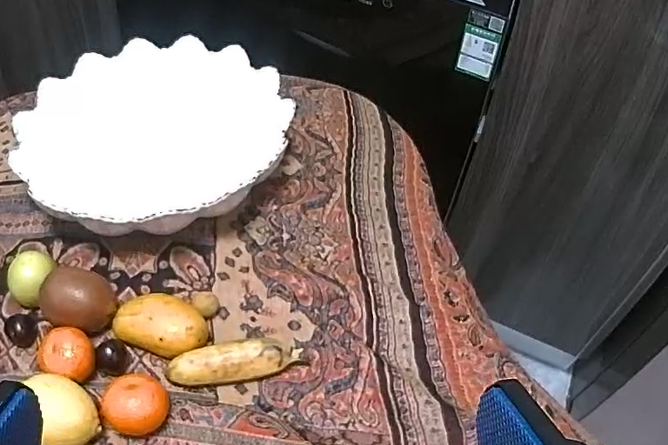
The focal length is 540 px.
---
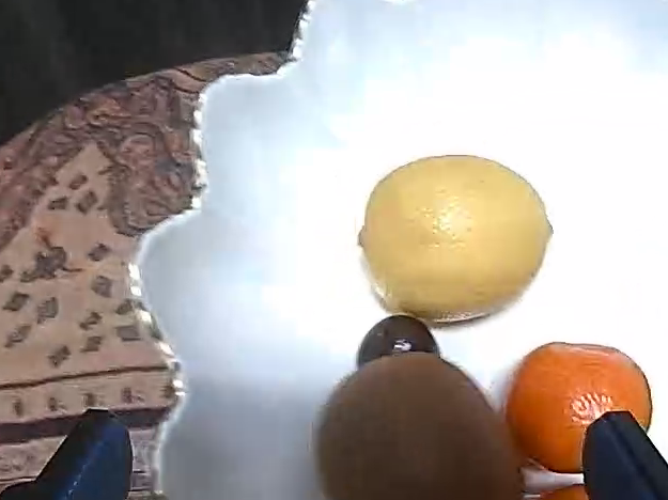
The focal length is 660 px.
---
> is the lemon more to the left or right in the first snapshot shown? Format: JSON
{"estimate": "left"}
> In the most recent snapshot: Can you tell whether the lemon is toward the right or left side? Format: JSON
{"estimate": "right"}
